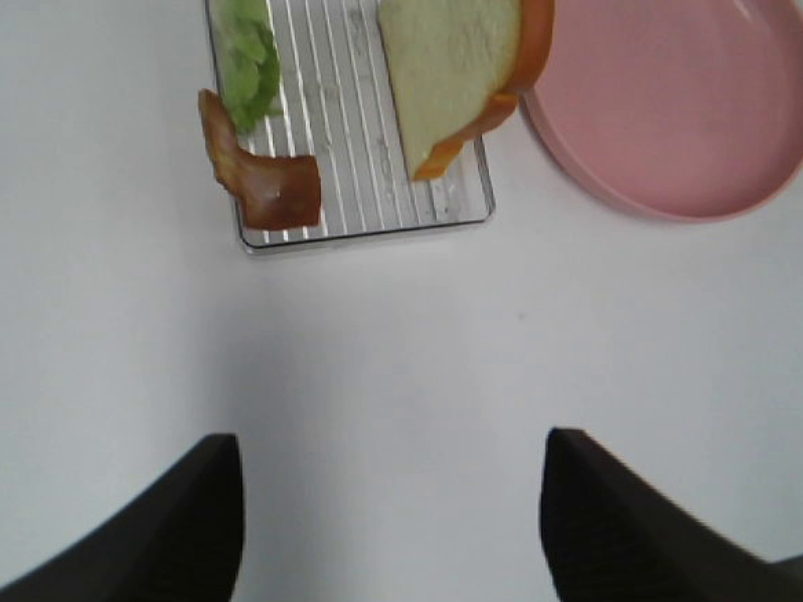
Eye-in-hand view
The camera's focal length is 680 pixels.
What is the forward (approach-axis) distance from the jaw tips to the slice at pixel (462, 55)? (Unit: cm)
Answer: 24.3
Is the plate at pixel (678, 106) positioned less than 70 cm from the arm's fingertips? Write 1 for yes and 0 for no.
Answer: 1
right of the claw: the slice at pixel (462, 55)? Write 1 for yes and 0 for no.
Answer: 1
